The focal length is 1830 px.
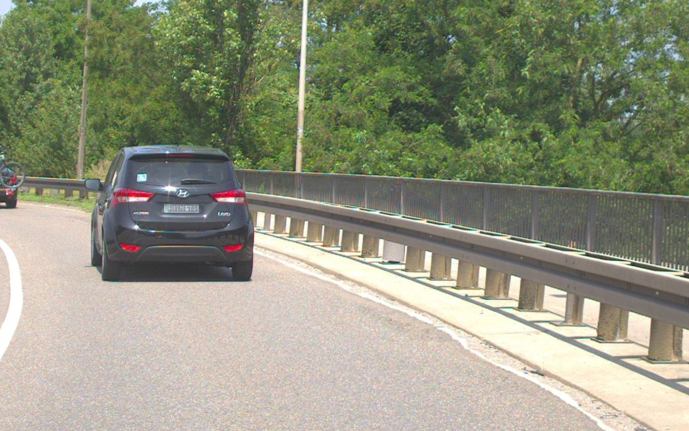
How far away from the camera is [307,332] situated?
1550cm

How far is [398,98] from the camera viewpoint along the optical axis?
139ft

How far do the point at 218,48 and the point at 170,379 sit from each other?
3785 centimetres

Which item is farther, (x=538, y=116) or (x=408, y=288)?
(x=538, y=116)

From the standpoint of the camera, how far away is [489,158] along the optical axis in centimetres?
4033

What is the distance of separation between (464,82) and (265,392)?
3285cm

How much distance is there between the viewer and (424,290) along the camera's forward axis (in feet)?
63.1

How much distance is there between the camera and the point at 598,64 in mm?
46881

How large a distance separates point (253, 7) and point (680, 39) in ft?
40.8

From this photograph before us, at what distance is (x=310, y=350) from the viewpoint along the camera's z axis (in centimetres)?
1402

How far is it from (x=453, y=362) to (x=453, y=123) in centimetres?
2909

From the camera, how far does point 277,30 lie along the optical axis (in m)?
49.2

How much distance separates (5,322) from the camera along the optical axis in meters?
16.1

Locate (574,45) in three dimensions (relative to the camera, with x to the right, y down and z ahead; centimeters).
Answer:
(540, -396, 4300)

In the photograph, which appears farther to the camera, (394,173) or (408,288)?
(394,173)

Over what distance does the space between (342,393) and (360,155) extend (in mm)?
29517

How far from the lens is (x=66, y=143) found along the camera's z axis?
75112mm

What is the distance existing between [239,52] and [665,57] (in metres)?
12.7

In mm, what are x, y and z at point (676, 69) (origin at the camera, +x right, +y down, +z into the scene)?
(7805, -3403, 43011)

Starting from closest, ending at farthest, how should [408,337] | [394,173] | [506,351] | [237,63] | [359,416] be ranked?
1. [359,416]
2. [506,351]
3. [408,337]
4. [394,173]
5. [237,63]

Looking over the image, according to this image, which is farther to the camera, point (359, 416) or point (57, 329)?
point (57, 329)

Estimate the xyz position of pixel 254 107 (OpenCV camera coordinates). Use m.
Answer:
(-2.51, -2.98, 50.58)

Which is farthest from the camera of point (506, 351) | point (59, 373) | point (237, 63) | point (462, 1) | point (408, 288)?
point (237, 63)
